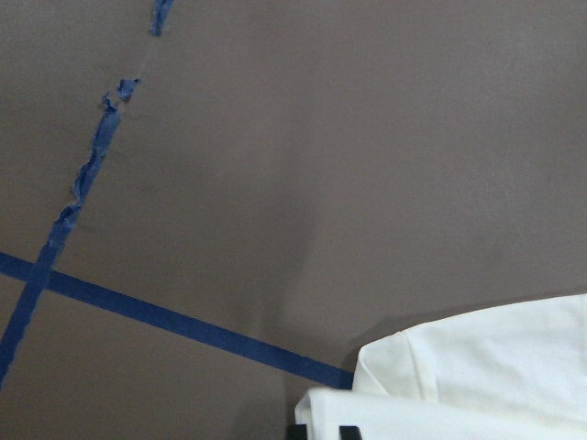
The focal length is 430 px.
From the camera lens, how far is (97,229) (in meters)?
0.220

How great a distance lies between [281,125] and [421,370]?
15.1 centimetres

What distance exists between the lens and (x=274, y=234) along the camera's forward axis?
8.94 inches

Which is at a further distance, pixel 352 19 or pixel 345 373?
pixel 352 19

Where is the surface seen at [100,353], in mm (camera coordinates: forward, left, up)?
(211, 96, -65)

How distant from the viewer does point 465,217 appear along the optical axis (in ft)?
0.778

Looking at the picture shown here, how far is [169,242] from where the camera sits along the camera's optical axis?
0.222 meters

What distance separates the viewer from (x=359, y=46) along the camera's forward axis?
24.9 cm

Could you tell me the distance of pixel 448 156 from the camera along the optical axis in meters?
0.242

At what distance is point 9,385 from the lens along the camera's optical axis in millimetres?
205

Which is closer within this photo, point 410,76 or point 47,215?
point 47,215

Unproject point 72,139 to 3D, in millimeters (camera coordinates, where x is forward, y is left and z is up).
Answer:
(227, 118, 44)

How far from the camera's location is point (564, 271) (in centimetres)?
23.6

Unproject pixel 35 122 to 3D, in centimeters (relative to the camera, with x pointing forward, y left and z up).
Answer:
(22.7, 13.8, 5.4)

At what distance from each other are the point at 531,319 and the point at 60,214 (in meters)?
0.255

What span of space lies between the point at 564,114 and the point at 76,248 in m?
0.285

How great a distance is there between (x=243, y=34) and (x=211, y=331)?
0.166m

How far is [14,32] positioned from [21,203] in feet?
0.320

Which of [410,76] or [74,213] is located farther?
[410,76]

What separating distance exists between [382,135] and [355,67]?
43 mm

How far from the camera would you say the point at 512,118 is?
249 mm
